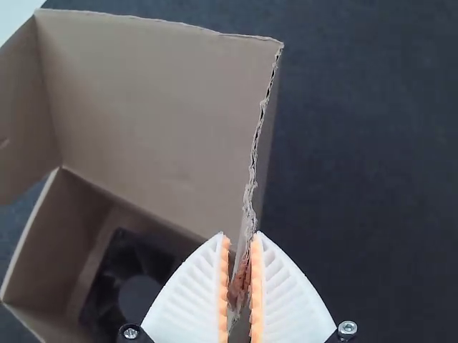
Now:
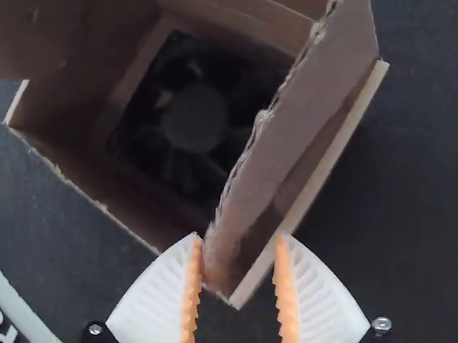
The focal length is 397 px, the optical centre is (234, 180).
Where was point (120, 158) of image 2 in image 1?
[91, 327]
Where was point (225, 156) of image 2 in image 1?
hidden
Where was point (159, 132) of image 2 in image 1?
[117, 309]
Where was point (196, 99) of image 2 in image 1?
[140, 284]
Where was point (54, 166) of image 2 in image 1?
[42, 334]
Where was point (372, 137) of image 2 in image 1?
hidden
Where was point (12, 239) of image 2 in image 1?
out of view
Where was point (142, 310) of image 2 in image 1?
on the gripper
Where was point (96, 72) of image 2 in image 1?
[65, 260]
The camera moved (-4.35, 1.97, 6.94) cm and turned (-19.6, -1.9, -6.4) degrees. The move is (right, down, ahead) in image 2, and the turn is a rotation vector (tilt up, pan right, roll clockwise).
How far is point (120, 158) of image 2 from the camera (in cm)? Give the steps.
In image 1: (91, 327)
Lens distortion: too large to triangulate
Depth by eye: about 24.3 cm
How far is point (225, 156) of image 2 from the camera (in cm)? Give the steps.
In image 1: hidden, so can't triangulate
Depth by eye: about 23.3 cm
